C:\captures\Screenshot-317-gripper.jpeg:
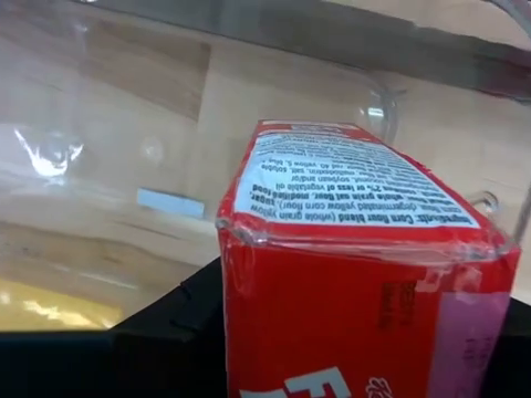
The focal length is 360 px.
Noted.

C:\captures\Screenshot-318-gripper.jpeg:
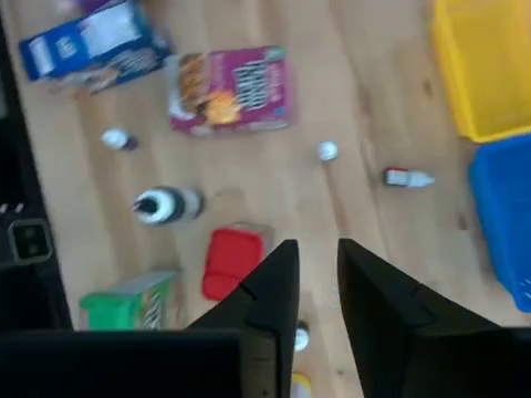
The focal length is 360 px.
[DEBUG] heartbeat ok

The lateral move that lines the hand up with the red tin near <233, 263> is 5.9 cm left.
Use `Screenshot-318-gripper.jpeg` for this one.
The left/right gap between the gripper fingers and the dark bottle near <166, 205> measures 11.5 cm left.
